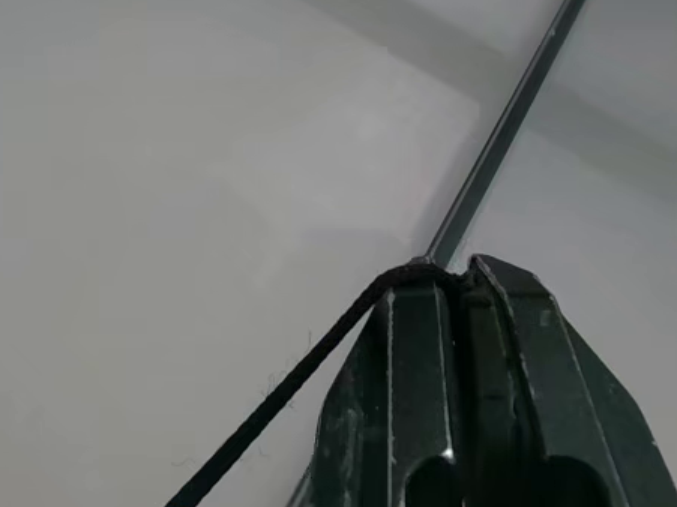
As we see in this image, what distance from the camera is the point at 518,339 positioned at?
2.74 inches

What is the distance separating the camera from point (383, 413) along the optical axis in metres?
0.066

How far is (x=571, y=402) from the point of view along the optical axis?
6.3 centimetres

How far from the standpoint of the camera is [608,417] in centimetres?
6.3

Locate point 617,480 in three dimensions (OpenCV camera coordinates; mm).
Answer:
(28, 23, 58)

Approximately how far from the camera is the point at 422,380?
0.226ft

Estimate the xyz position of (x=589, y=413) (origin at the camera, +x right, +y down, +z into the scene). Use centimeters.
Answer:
(2.7, 1.7, 6.3)

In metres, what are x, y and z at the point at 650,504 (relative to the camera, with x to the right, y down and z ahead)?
(0.031, 0.025, 0.057)

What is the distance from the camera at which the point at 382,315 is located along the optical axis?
80 mm

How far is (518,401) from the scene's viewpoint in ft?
0.216

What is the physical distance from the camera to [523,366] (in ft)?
0.220

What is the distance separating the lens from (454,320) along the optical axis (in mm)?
82
